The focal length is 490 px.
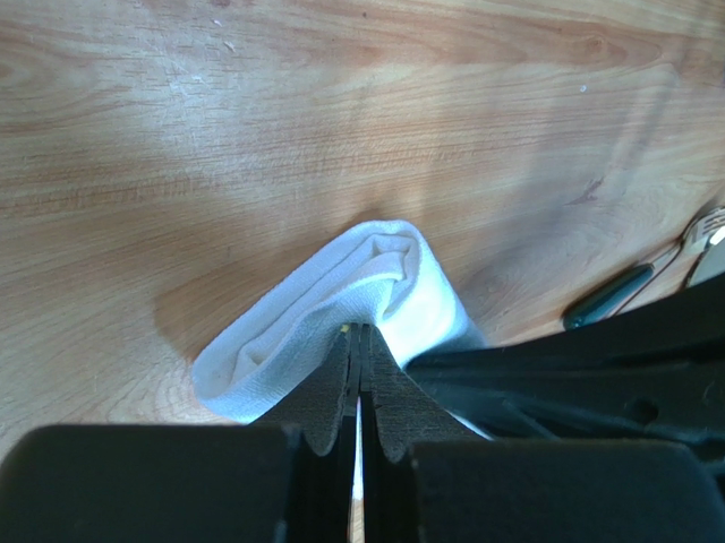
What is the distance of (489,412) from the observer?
17.8 centimetres

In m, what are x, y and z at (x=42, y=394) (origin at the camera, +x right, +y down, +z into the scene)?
(-0.076, 0.029, 0.116)

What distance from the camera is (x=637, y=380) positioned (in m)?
0.15

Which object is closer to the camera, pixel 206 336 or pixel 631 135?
pixel 206 336

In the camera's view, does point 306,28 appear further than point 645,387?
No

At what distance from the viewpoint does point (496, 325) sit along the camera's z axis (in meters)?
0.24

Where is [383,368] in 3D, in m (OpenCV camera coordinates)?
(0.005, 0.021, 0.107)

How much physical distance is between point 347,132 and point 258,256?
0.04 meters

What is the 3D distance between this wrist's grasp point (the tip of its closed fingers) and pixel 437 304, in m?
0.03

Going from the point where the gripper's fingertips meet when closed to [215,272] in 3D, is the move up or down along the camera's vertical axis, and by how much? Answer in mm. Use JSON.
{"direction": "up", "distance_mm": 20}

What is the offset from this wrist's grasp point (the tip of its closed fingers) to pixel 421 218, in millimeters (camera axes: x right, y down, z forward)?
(21, -38, 18)

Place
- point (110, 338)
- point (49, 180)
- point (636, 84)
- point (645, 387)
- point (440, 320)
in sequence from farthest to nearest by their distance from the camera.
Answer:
point (636, 84) > point (440, 320) > point (645, 387) > point (110, 338) > point (49, 180)

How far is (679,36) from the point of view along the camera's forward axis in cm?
20.9

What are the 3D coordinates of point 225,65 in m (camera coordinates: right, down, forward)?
(-0.029, -0.044, 0.104)

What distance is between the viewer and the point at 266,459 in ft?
0.10

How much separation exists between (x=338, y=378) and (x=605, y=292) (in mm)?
245

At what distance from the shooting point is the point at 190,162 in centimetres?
10.9

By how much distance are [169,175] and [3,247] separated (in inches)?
1.37

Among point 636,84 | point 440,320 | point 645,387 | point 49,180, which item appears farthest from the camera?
point 636,84

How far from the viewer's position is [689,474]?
0.103ft

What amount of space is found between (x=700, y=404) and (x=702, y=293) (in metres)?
0.04

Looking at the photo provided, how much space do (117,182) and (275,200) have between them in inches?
1.53

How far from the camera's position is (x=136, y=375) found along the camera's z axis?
0.13m

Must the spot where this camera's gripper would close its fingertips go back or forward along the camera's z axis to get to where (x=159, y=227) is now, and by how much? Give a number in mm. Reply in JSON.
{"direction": "back", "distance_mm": 37}

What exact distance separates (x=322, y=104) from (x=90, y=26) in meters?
0.05

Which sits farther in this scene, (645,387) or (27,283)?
(645,387)

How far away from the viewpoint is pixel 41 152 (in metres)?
0.09
